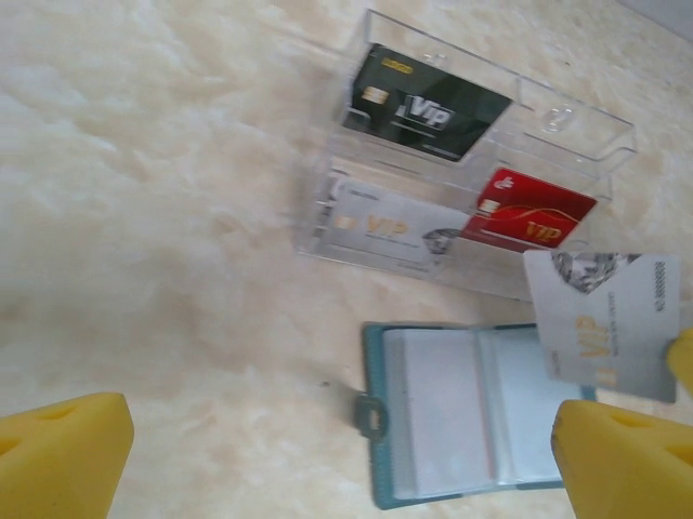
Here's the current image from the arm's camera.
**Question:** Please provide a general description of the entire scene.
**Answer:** A clear plastic rack holding black, silver and red cards stands on a cream, marbled surface, and an open teal-edged holder with clear pockets lies beside it. Yellow gripper fingers are visible at the lower edges of the image. Another silver card marked VIP appears at the right, next to a yellow part.

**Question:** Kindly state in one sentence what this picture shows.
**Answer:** The picture shows several VIP cards, a transparent rack and an open teal-edged holder on a pale marbled surface, with yellow gripper parts at the edges.

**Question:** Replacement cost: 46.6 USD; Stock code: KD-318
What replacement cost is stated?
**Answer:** 46.6 USD

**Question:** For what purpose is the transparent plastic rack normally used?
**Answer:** Holding or displaying cards

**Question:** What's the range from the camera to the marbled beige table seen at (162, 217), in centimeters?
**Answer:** 24 cm

